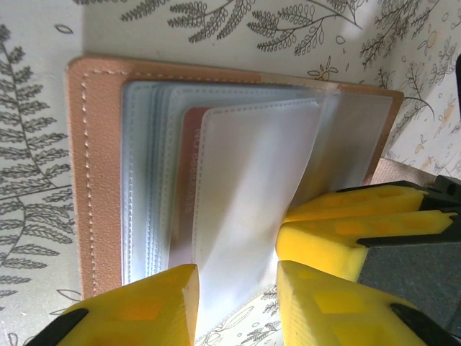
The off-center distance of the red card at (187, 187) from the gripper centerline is 1.7 cm to the left.
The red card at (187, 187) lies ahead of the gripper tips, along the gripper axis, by 1.3 cm.
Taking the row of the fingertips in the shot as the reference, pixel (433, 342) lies below it.
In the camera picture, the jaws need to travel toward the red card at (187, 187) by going up.
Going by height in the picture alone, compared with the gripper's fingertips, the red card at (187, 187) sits higher.
